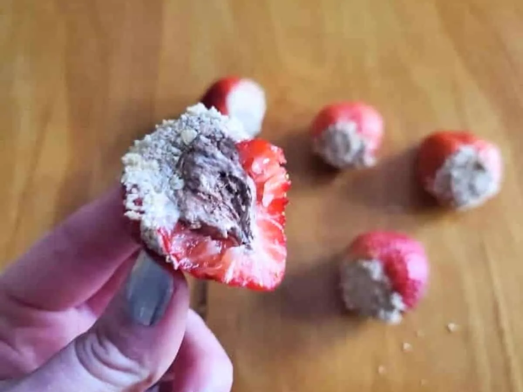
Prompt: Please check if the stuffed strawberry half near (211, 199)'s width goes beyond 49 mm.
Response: no

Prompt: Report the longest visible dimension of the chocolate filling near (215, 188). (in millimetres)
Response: roughly 21 mm

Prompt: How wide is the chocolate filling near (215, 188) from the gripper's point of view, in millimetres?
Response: roughly 14 mm

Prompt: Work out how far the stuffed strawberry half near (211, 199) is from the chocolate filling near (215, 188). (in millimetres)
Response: roughly 2 mm

